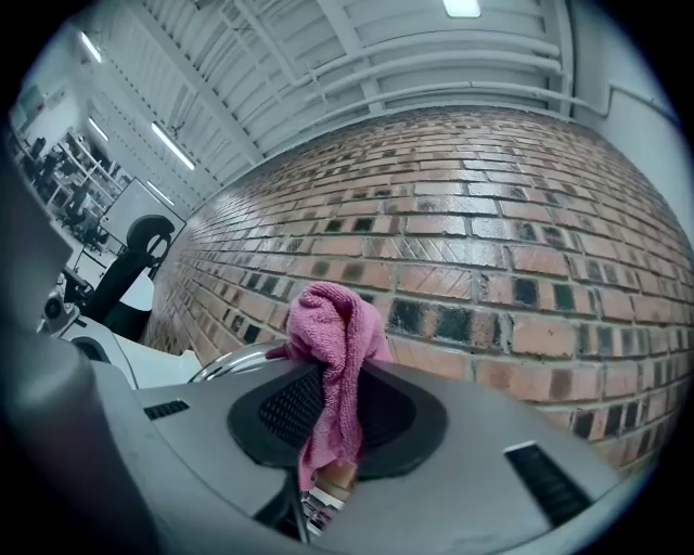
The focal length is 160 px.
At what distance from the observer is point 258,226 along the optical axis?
0.586 meters

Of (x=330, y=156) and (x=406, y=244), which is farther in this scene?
(x=330, y=156)

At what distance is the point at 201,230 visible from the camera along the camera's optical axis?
1.187 metres

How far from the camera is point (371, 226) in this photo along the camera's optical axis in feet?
1.122

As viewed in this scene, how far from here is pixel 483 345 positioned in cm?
16.3

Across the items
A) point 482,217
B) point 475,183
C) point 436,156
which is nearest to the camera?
point 482,217

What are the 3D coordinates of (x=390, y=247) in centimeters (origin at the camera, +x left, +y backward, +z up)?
(-8.9, -29.5, 5.0)

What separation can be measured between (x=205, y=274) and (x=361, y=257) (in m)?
0.720

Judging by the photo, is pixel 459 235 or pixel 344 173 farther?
pixel 344 173

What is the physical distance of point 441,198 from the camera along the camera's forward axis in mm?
303

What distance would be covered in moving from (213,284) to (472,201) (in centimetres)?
82.7

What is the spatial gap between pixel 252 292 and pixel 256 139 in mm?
2363

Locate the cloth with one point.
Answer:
[336, 346]

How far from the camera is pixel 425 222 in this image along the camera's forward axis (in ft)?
0.953

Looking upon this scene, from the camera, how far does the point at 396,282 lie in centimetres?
25.7

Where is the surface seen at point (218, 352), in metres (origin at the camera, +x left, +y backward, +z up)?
(0.325, -0.342, -0.205)

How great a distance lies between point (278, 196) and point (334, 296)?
726mm

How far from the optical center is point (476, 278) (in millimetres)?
206
